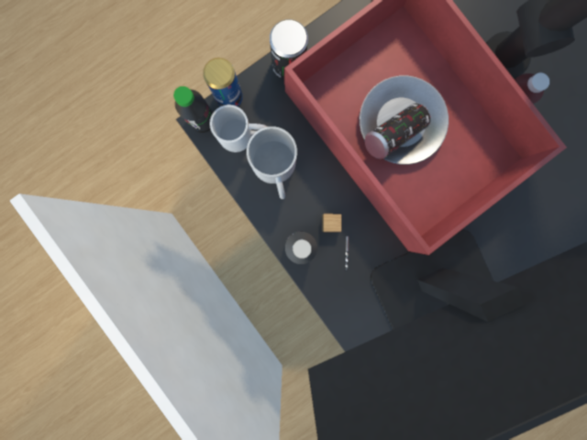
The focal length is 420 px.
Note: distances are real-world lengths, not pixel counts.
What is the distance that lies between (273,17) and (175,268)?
3.532ft

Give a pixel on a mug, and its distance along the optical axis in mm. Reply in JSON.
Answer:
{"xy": [232, 127], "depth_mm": 829}

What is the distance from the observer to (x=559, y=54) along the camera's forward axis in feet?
2.772

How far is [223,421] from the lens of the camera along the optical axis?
33.37 inches

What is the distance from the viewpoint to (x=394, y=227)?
2.626 ft

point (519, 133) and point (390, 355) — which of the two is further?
point (519, 133)

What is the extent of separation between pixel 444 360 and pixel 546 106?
2.014ft

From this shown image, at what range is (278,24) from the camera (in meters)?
0.715

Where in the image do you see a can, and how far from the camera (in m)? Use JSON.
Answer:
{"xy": [287, 44], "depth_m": 0.715}

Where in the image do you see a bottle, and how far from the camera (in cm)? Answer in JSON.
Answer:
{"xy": [301, 247], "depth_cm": 69.6}

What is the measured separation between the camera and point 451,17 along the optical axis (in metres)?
0.739

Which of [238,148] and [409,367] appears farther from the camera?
[238,148]

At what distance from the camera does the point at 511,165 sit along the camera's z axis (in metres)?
0.836

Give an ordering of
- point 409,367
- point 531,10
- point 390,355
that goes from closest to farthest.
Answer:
1. point 409,367
2. point 390,355
3. point 531,10

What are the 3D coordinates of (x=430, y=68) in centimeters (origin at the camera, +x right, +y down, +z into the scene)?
(27.3, -30.2, 83.8)

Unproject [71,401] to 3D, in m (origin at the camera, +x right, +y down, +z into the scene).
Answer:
(-0.862, 0.702, 1.633)

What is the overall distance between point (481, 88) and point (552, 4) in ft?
0.595

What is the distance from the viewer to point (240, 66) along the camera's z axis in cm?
166.9

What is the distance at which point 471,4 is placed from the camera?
845mm

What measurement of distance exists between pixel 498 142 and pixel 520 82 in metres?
0.126
